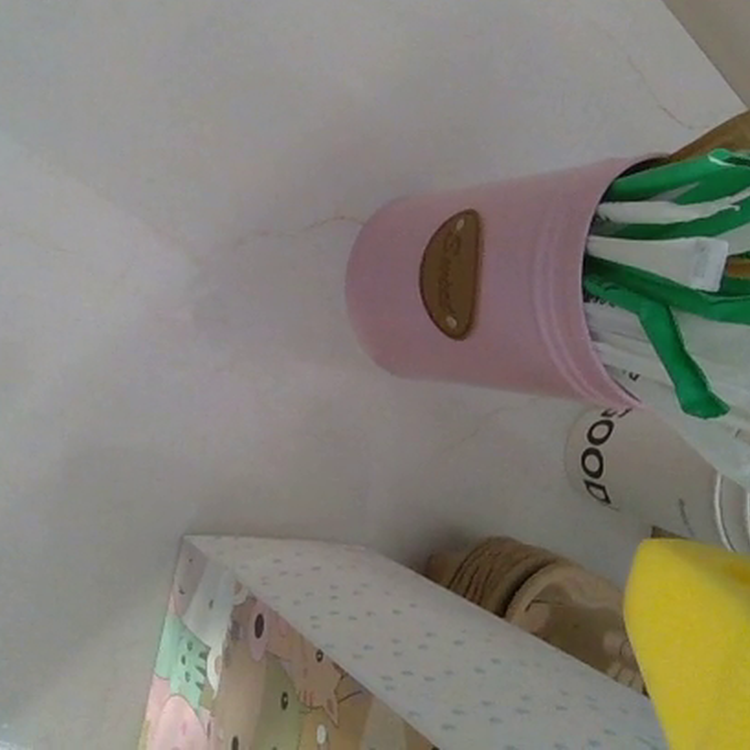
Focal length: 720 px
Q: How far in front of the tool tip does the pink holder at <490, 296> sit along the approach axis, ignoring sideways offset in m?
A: The pink holder at <490, 296> lies ahead of the gripper tips, along the gripper axis, by 0.204 meters.
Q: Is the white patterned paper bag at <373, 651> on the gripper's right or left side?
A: For alignment with the white patterned paper bag at <373, 651>, the direction of travel is right.
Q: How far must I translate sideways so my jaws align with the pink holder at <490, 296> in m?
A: The lateral offset of the pink holder at <490, 296> from the gripper fingertips is 0.081 meters right.
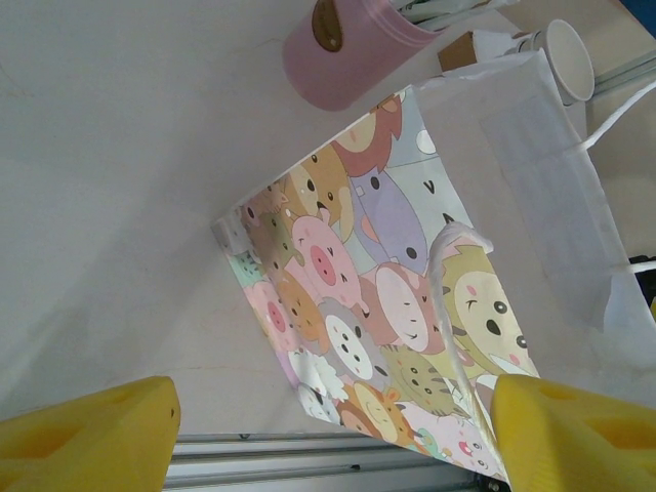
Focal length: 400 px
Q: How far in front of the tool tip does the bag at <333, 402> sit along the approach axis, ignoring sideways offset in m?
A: The bag at <333, 402> lies ahead of the gripper tips, along the gripper axis, by 0.177 meters.
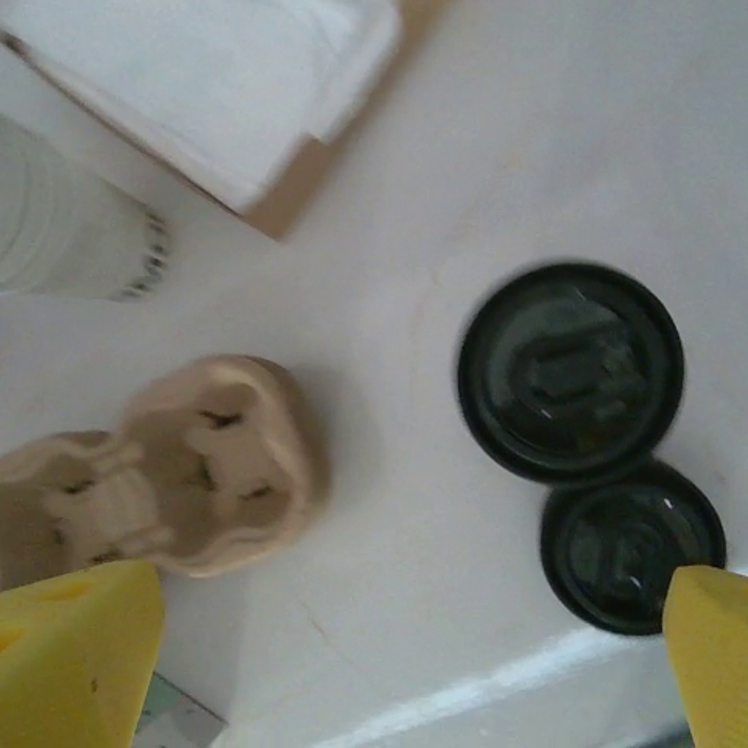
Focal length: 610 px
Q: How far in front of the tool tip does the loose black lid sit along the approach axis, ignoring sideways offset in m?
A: The loose black lid lies ahead of the gripper tips, along the gripper axis, by 0.162 meters.
